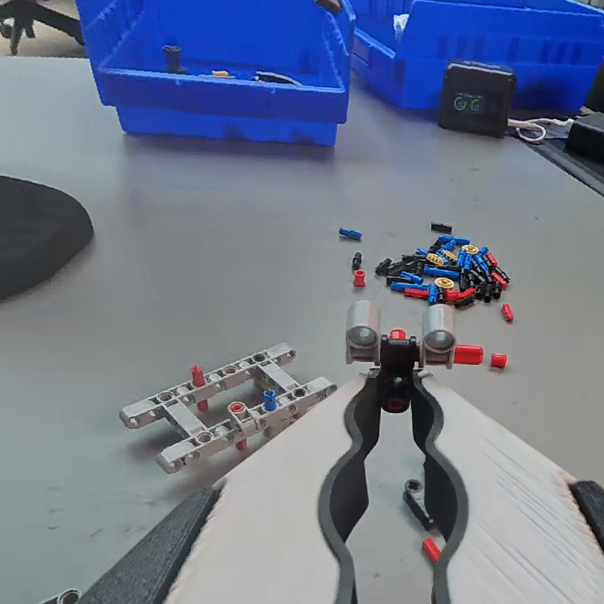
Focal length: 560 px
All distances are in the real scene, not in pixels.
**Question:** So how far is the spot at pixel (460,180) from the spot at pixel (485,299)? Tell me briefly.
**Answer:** approx 20.7 centimetres

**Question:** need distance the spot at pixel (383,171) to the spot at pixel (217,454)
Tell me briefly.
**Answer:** Best guess: 36.4 centimetres.

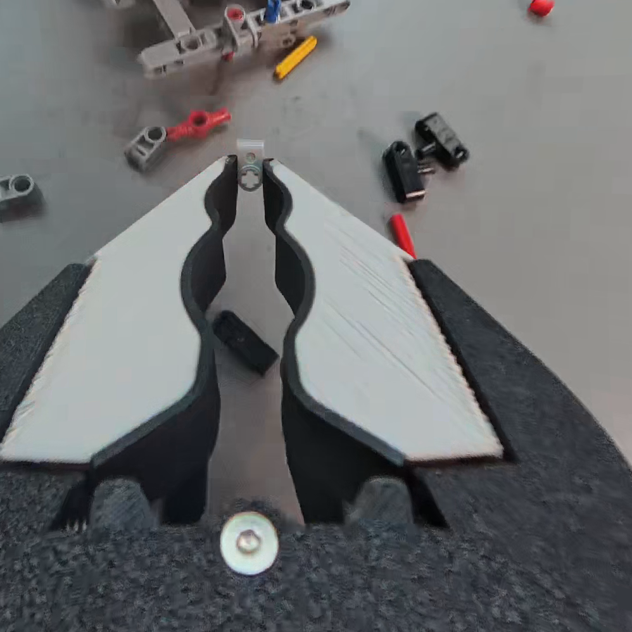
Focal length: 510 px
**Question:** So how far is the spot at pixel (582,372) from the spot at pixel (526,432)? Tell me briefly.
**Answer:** approx 14.0 centimetres

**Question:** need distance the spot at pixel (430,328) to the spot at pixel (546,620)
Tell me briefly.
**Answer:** Best guess: 4.0 centimetres.

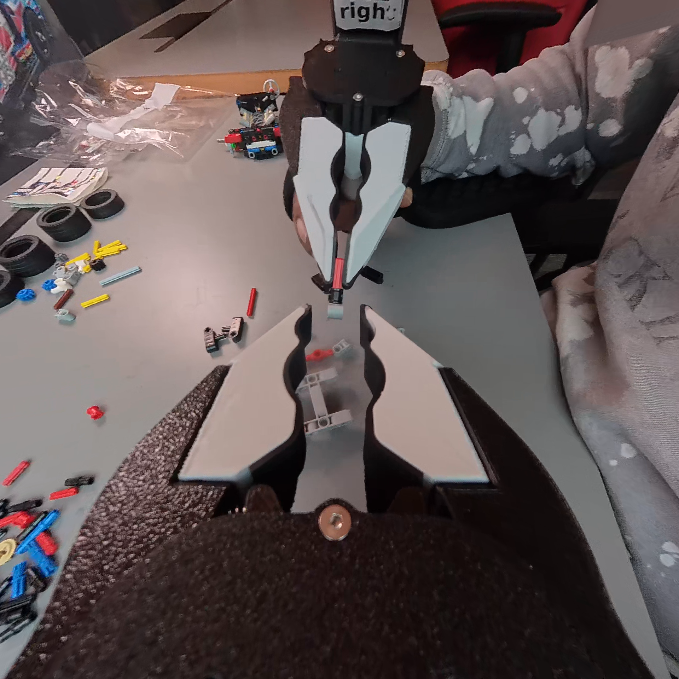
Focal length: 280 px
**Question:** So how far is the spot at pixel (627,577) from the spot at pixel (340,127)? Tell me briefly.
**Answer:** approx 28.7 centimetres

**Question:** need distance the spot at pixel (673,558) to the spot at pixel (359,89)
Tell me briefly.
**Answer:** Best guess: 31.5 centimetres.

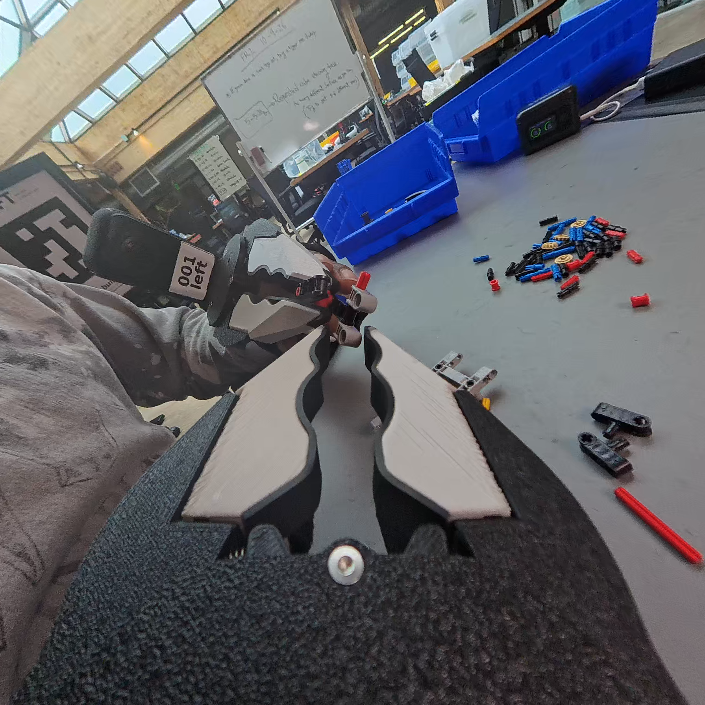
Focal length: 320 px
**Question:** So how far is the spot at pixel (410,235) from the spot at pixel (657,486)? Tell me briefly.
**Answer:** approx 45.5 centimetres

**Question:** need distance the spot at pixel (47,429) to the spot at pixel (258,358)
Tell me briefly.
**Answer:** Best guess: 19.5 centimetres.

